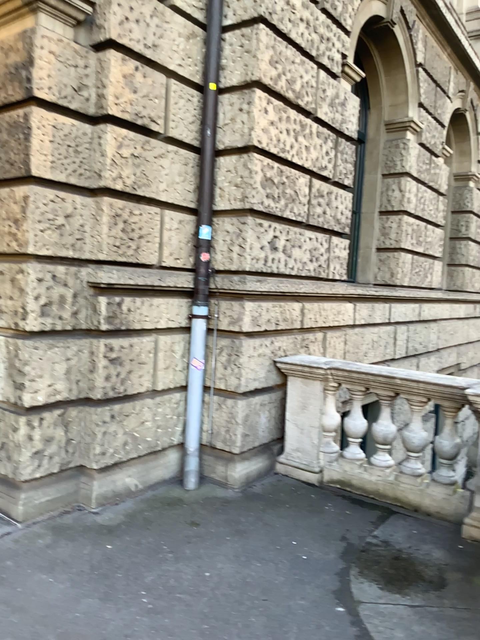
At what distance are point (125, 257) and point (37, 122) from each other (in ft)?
3.55

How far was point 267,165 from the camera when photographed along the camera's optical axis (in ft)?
15.0

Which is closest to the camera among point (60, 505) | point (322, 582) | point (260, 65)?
point (322, 582)

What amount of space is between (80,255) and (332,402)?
2428mm

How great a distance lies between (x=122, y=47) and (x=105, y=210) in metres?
1.17

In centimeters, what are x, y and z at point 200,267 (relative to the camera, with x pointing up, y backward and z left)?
(39, -450, 33)

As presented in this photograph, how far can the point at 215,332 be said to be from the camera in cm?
447

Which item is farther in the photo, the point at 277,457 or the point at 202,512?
the point at 277,457

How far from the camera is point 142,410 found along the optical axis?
4215 mm

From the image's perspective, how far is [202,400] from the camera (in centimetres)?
459

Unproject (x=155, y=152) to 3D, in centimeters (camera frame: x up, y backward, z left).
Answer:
(124, -409, 65)

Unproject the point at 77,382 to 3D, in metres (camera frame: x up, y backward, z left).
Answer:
(-0.50, -3.79, 1.16)

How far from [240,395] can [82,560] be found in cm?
179

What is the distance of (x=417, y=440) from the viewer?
4195 mm

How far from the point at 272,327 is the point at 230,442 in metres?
1.08

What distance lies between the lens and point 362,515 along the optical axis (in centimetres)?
397

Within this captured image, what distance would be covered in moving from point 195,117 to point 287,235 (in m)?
1.30

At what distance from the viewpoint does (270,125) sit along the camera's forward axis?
4559 mm

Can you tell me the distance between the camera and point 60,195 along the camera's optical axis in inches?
142

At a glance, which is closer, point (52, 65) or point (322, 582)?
point (322, 582)

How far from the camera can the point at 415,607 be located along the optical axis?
9.35 feet

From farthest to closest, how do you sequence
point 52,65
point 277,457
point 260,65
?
point 277,457 > point 260,65 > point 52,65

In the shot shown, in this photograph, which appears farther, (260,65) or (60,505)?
(260,65)
